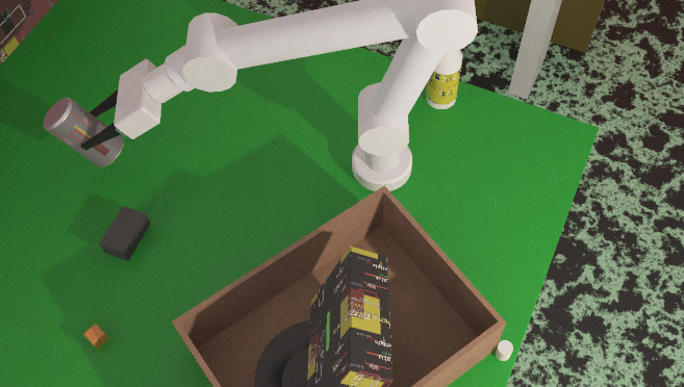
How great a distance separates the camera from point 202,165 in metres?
1.420

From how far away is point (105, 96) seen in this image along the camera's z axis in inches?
59.57

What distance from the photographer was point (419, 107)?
4.841 feet

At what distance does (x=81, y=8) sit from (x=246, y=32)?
2.142 ft

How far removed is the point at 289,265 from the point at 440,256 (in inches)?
9.63

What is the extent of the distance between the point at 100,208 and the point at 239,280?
1.208 ft

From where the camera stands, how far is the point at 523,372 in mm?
2118

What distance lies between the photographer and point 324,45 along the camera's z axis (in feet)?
3.646

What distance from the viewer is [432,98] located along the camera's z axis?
4.769 feet

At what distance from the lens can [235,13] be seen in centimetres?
162.0

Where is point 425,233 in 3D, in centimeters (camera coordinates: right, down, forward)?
(13.3, 6.4, 119.5)

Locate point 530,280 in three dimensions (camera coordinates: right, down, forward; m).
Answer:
(0.322, 0.149, 1.277)

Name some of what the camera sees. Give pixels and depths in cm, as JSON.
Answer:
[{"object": "block", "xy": [96, 336], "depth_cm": 122.5}, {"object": "box", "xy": [349, 340], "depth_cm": 101.5}, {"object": "can", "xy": [81, 131], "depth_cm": 127.6}, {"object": "cap", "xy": [504, 350], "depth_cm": 118.5}]

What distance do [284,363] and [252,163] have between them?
1.304ft

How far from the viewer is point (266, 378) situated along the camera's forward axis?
1189 millimetres

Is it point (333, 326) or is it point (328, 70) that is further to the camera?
point (328, 70)

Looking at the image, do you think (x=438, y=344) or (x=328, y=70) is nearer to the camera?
(x=438, y=344)
